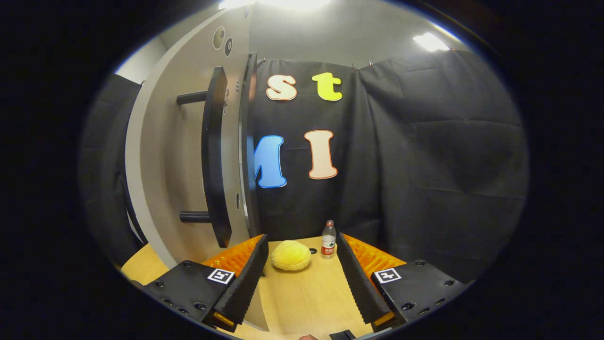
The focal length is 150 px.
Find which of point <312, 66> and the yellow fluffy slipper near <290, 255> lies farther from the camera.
Point <312, 66>.
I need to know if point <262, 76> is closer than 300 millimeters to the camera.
No.
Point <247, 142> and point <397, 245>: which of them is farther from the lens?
Point <397, 245>.
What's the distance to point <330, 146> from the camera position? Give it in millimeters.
810 millimeters.
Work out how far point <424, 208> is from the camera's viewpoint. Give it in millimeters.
580 millimeters.
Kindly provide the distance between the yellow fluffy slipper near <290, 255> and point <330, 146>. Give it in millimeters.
640 millimeters.
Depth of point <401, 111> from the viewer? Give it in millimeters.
654 millimeters.
